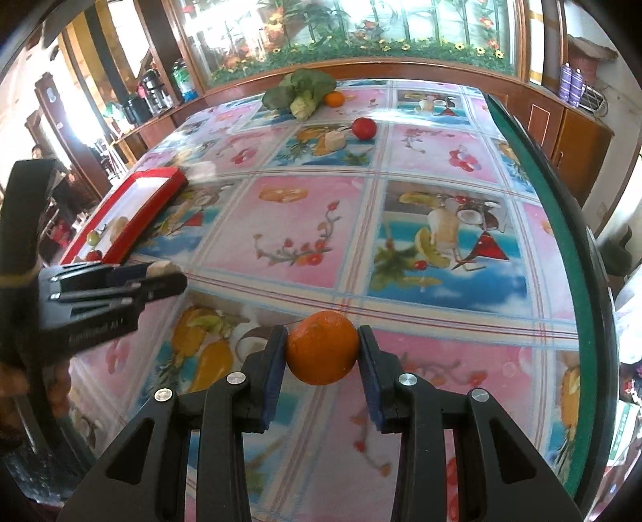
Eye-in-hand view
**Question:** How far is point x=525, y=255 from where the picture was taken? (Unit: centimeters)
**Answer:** 14.6 cm

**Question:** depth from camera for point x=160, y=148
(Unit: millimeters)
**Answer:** 467 mm

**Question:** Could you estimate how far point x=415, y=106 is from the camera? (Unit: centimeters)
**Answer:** 32.7 cm

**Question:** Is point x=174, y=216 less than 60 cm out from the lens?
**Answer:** Yep

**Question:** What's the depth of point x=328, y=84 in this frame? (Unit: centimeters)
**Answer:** 33.1 cm

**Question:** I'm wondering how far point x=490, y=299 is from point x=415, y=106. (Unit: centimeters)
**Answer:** 35.3 cm

